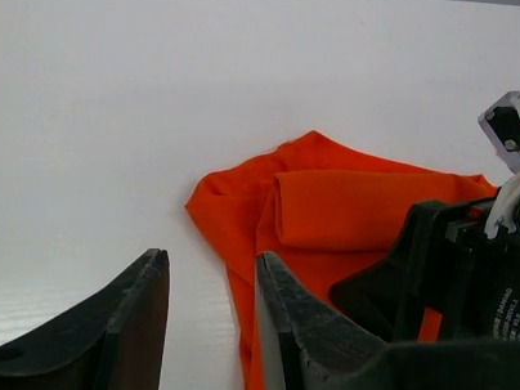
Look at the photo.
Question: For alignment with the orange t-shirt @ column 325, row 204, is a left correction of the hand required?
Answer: Nope

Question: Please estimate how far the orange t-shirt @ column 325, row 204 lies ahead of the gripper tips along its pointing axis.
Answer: It's 150 mm.

